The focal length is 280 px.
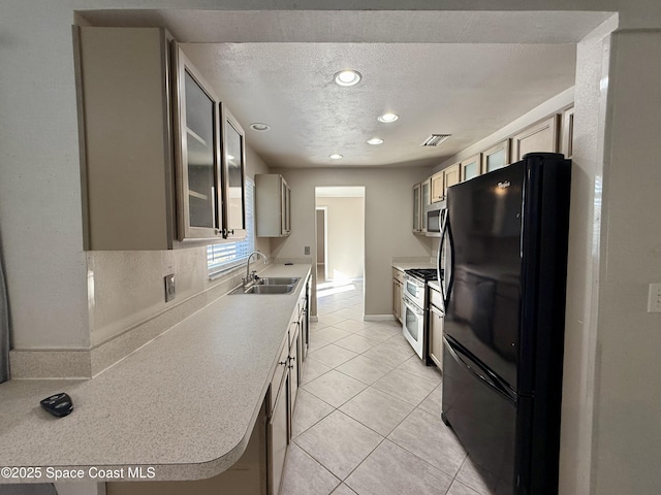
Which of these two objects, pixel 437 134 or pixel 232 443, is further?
pixel 437 134

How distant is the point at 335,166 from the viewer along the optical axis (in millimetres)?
4121

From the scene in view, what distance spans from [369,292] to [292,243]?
1.42 meters

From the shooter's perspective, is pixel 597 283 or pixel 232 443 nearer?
pixel 232 443

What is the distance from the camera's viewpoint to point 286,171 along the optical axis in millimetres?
4250

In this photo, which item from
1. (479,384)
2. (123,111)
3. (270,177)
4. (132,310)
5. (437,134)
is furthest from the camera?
(270,177)

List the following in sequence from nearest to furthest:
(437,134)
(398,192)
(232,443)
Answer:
(232,443), (437,134), (398,192)

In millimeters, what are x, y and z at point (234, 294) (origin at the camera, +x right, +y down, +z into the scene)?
(-825, 406, 2377)

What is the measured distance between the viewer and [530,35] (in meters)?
1.11

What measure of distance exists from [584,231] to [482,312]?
0.61 metres

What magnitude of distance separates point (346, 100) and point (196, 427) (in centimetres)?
202

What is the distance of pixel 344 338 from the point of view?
3611 millimetres

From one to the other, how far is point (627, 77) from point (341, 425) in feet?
7.90

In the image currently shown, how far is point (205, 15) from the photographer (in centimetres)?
99

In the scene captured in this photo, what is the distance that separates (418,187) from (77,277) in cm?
383

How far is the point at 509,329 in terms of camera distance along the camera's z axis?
1.33m

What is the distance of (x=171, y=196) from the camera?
3.27ft

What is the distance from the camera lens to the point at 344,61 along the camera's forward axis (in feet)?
4.93

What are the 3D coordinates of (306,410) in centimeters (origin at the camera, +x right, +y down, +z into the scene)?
(-19, 128, 215)

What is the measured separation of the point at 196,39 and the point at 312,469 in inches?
88.8

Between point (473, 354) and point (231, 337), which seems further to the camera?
point (473, 354)

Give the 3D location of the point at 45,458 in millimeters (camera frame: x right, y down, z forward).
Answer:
(-683, 507, 660)

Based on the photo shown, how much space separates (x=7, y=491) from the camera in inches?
31.5
